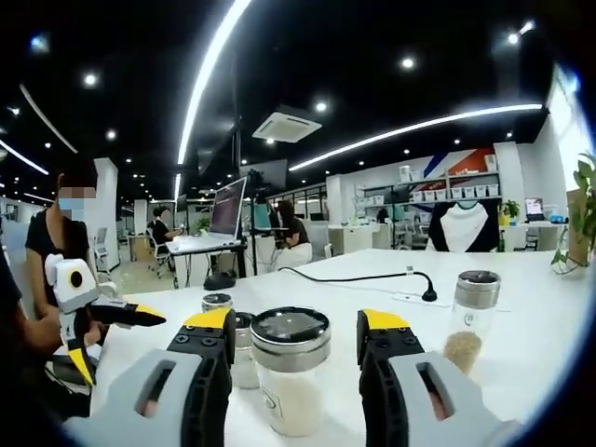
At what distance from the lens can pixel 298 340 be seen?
9.6 centimetres

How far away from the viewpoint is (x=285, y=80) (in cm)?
220.0

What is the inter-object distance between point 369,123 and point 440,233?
3336mm

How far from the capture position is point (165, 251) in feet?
9.487

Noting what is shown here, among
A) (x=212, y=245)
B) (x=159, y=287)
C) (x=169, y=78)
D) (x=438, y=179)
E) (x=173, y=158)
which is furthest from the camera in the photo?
(x=173, y=158)

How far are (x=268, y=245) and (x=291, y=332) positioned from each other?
2037 mm

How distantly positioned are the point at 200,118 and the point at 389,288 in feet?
12.169

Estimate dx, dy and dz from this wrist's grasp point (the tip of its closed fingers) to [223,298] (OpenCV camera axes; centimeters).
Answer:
(-10.9, 4.5, 11.0)

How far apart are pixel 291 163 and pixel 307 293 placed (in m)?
5.104

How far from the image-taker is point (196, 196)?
535.7cm

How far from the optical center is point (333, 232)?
3656 millimetres

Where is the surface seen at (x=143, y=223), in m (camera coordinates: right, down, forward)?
(-4.837, -0.010, 4.878)

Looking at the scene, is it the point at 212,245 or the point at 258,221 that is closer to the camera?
the point at 212,245

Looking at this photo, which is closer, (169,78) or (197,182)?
(169,78)

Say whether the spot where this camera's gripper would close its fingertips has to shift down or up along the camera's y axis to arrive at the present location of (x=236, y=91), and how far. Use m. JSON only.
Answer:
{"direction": "up", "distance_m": 0.507}

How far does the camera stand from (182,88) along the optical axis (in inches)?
77.28

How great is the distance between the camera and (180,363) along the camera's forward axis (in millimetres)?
43

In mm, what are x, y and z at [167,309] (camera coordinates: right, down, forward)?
(-295, 197, 347)

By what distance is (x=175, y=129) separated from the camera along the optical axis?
9.778 feet

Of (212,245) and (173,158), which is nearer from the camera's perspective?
(212,245)

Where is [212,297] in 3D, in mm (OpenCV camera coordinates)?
(-114, 101, 237)

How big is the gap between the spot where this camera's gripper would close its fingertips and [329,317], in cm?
25.3

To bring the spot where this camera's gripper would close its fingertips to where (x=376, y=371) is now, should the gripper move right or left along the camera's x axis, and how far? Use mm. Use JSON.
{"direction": "right", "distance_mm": 19}

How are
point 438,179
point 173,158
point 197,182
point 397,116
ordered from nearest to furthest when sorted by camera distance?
point 397,116 < point 438,179 < point 173,158 < point 197,182

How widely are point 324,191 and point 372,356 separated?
587.2cm

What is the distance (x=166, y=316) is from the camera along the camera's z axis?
0.315m

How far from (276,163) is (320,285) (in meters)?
1.714
